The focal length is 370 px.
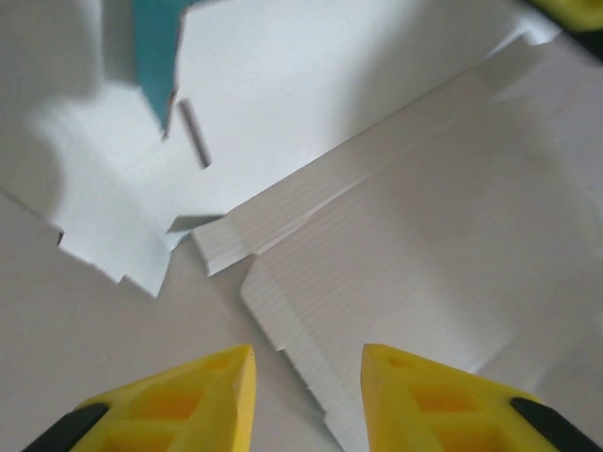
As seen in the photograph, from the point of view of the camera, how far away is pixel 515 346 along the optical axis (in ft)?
0.786

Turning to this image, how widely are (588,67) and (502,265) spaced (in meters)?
0.219

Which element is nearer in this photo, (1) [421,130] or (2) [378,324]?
(2) [378,324]

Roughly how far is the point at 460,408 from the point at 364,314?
14.4 cm

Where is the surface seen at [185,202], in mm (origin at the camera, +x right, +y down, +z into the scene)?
(-56, -11, 176)

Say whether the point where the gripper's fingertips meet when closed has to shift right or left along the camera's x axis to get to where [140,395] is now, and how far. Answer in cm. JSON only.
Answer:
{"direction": "left", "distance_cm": 3.1}

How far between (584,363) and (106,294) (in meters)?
0.306

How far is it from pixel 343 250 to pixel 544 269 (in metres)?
0.155

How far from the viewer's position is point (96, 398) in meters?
0.067

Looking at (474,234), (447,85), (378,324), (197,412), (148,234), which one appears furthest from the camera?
(447,85)

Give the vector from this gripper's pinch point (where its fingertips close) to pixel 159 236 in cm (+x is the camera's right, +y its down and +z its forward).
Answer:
(-7.0, -2.9, 8.5)

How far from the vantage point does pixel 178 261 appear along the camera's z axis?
0.622 feet

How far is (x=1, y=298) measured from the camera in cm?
16.3

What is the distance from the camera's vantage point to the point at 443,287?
0.233 metres

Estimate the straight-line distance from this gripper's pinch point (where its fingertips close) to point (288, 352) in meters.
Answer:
0.107

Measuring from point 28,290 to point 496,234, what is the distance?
0.900 ft

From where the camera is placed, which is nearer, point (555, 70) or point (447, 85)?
point (447, 85)

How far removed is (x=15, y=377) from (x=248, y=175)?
13.7 centimetres

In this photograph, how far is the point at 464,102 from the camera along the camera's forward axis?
10.76 inches

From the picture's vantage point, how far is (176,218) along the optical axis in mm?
181

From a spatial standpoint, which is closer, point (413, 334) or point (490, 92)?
point (413, 334)

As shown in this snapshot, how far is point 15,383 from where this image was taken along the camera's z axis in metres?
0.158

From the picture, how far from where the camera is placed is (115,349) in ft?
0.565

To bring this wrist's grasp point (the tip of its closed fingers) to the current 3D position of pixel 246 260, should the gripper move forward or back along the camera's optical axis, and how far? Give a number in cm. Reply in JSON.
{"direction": "forward", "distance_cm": 10.6}

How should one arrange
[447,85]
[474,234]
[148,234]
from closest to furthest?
[148,234] → [474,234] → [447,85]

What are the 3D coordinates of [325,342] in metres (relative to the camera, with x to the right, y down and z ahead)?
(0.013, 0.064, 0.202)

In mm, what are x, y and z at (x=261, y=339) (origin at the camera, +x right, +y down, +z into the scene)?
(-21, 59, 192)
